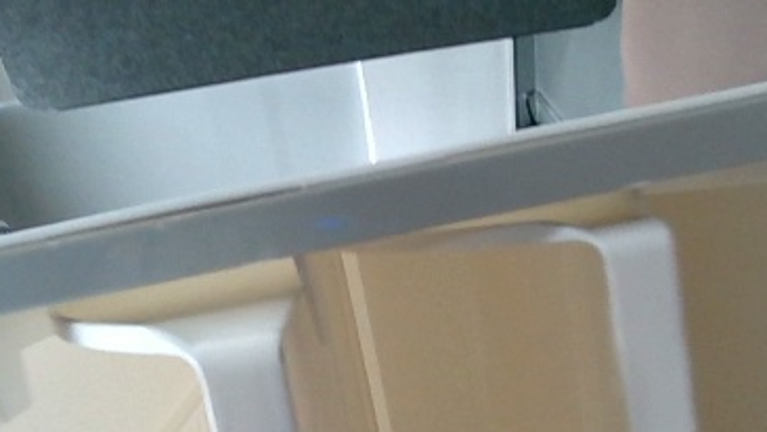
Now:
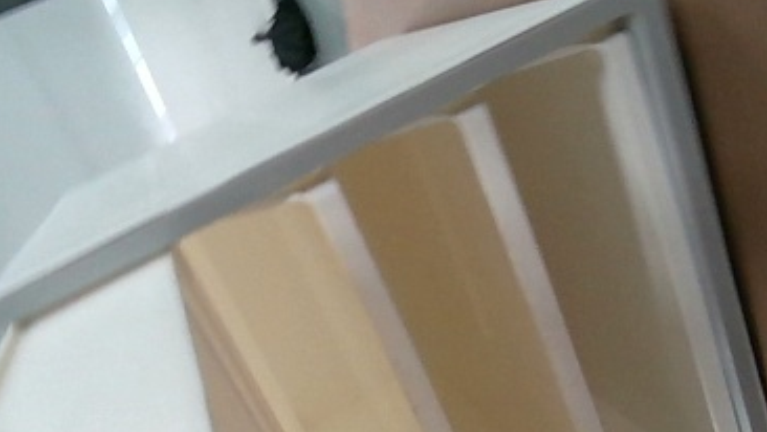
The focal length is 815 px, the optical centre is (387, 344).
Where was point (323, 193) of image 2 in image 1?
[632, 243]
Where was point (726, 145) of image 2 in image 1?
out of view
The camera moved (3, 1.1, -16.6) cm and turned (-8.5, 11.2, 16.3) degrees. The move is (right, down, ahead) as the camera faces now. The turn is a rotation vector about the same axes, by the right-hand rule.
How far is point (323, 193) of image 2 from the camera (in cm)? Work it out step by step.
In image 1: (632, 243)
Lens distortion: small
With the camera's turn undone = (632, 243) rotated by (8.5, -11.2, -16.3) degrees = (418, 81)
Shift in y = 81 - 193 = -112 px
Pixels from centre = 81 - 344 = -263 px
Depth = (focal length × move down - pixels from centre × move ahead) / shift = (815 × 1.1 - (-263) × (-16.6)) / (-112) = (896.5 - 4365.8) / (-112) = -3469.3 / (-112) = 31.0 cm
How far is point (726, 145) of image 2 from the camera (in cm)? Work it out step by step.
In image 1: out of view, so can't triangulate
Estimated depth ≈ 33.7 cm
